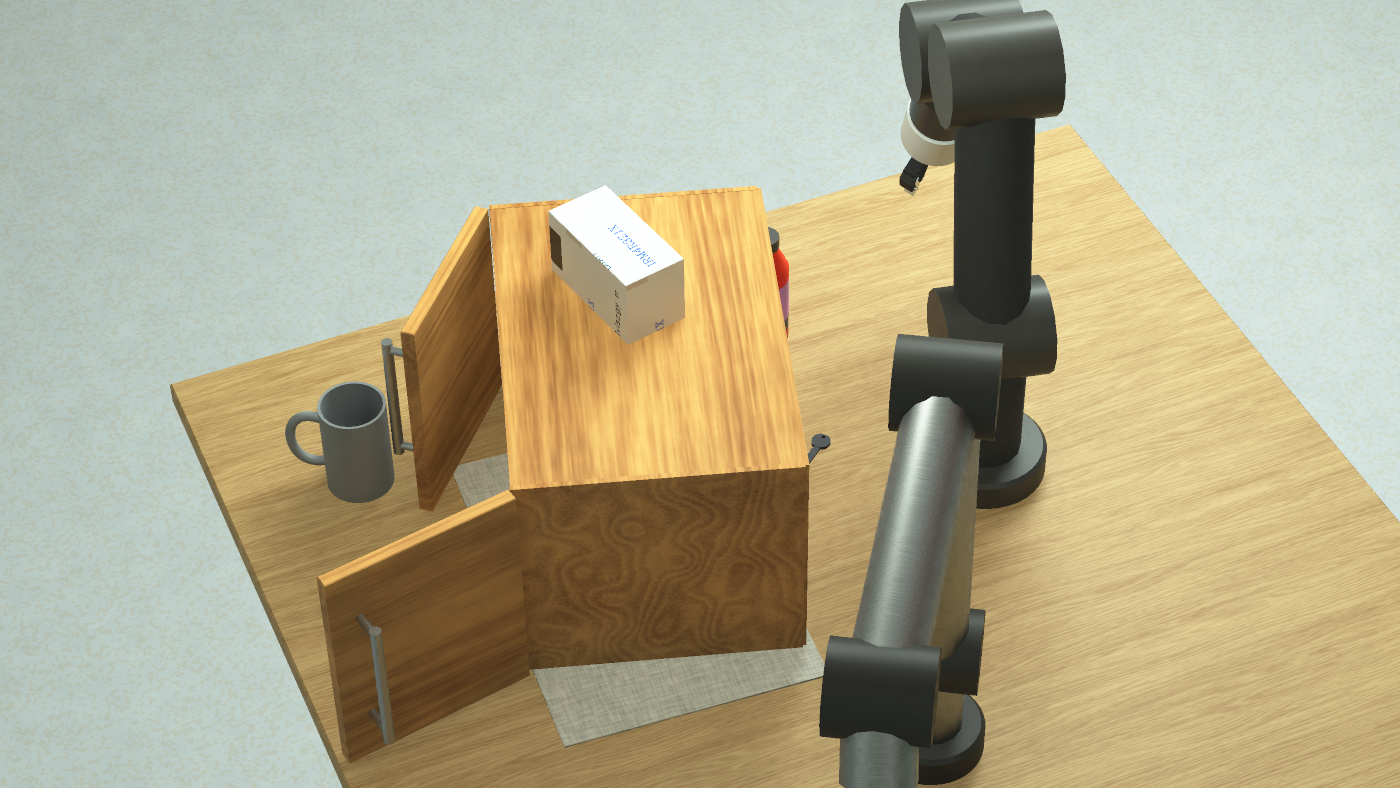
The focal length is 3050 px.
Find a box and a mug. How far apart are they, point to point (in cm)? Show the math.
Box: at (617, 264), depth: about 280.8 cm
Mug: at (350, 441), depth: about 297.6 cm
Offset in the image plane: about 31.2 cm
Depth offset = 297.6 - 280.8 = 16.8 cm
Total distance = sqrt(offset in the image plane^2 + depth offset^2) = sqrt(31.2^2 + 16.8^2) = 35.4 cm
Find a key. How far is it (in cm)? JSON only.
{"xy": [818, 445], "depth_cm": 308.1}
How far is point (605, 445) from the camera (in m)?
2.744
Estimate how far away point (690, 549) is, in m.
2.779
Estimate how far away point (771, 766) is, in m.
2.786
